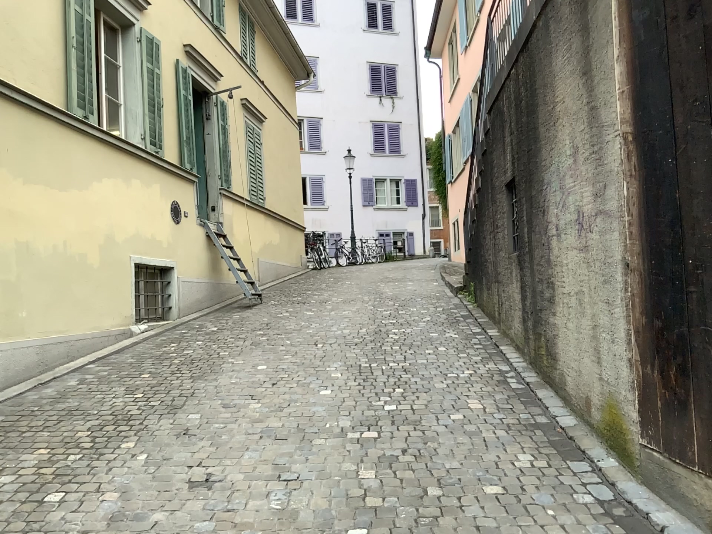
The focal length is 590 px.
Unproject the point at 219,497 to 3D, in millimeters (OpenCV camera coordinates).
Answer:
(-676, 1195, 3064)

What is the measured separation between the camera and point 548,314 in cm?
459

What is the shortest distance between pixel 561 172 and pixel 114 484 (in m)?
3.42

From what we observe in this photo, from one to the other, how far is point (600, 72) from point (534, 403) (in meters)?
2.41

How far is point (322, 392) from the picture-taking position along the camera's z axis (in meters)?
4.86

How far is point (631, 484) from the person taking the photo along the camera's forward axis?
3.06 m

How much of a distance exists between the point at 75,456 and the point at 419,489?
212cm

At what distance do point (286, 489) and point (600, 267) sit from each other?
2.15 metres

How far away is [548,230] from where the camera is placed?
450cm

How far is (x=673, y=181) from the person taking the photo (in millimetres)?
2646

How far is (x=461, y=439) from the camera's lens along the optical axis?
12.4 feet

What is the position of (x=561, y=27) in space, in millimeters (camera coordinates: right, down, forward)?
(1426, -1612, 3980)

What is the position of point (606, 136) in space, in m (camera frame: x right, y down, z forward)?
(1.41, -0.72, 3.26)

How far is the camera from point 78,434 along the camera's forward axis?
4016 millimetres

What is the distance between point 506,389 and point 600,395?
1.33m

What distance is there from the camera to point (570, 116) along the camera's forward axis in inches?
152

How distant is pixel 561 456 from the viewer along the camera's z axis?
350 centimetres
